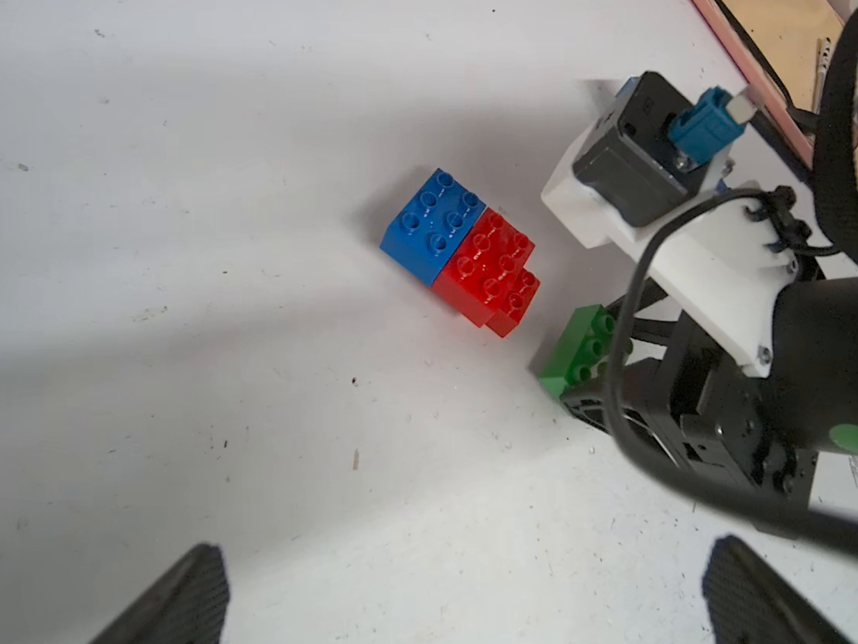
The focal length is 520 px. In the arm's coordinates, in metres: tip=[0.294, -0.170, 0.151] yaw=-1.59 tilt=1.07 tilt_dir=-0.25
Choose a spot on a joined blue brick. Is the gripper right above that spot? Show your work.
Joined blue brick: pixel (436, 219)
Where the gripper would land: (327, 586)
Gap right in the image ~ 0.029 m
Gap up in the image ~ 0.152 m
Image right, in the arm's axes = (cos(yaw), sin(yaw)) = (cos(-1.59), sin(-1.59)) = (-0.019, -1.000)
Image up, in the arm's axes = (-sin(yaw), cos(yaw)) = (1.000, -0.019)
Move = gap right * image right + gap up * image up = 0.029 * (-0.019, -1.000) + 0.152 * (1.000, -0.019) = (0.151, -0.032) m
New position = tip + move = (0.294, -0.170) + (0.151, -0.032) = (0.445, -0.202) m
Distance to move = sqrt(0.151**2 + (-0.032)**2) = 0.154 m
Lined up (within 0.02 m)? 0.154 >= 0.02, so no
